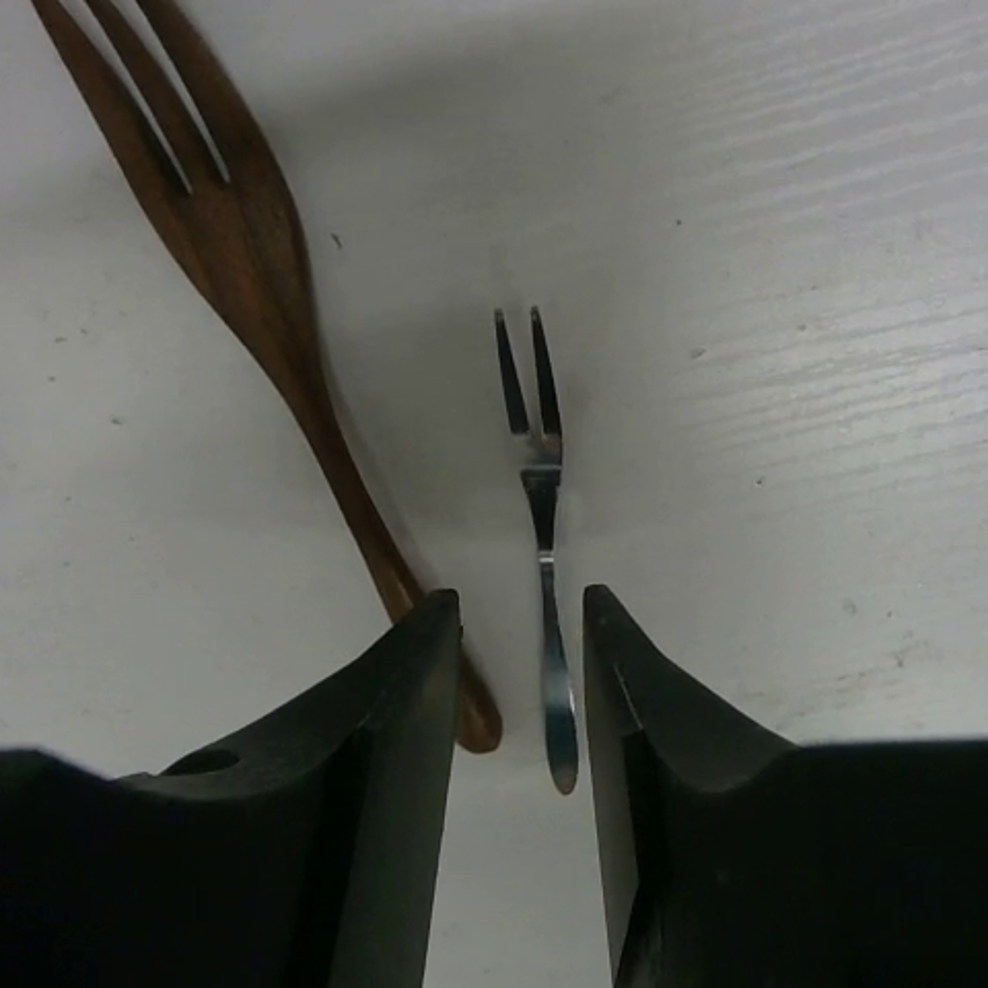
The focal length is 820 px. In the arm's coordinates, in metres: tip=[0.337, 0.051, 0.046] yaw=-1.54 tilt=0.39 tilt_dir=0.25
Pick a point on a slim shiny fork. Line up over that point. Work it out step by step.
Slim shiny fork: pixel (542, 472)
Going straight down, the gripper lands at: (533, 546)
Gap right in the image ~ 0.003 m
Gap up in the image ~ 0.017 m
Image right, in the arm's axes = (cos(yaw), sin(yaw)) = (cos(-1.54), sin(-1.54)) = (0.031, -1.000)
Image up, in the arm's axes = (-sin(yaw), cos(yaw)) = (1.000, 0.031)
Move = gap right * image right + gap up * image up = 0.003 * (0.031, -1.000) + 0.017 * (1.000, 0.031) = (0.017, -0.002) m
Target = tip + move = (0.337, 0.051) + (0.017, -0.002) = (0.354, 0.049) m
Distance to move = sqrt(0.017**2 + (-0.002)**2) = 0.017 m
Lined up before moving (within 0.02 m)? 0.017 < 0.02, so yes
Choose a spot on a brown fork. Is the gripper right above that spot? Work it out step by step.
Brown fork: pixel (219, 204)
Going straight down, the gripper lands at: (533, 546)
Gap right in the image ~ -0.049 m
Gap up in the image ~ 0.068 m
Image right, in the arm's axes = (cos(yaw), sin(yaw)) = (cos(-1.54), sin(-1.54)) = (0.031, -1.000)
Image up, in the arm's axes = (-sin(yaw), cos(yaw)) = (1.000, 0.031)
Move = gap right * image right + gap up * image up = -0.049 * (0.031, -1.000) + 0.068 * (1.000, 0.031) = (0.066, 0.051) m
Target = tip + move = (0.337, 0.051) + (0.066, 0.051) = (0.403, 0.102) m
Distance to move = sqrt(0.066**2 + 0.051**2) = 0.083 m
Lined up (within 0.02 m)? 0.083 >= 0.02, so no
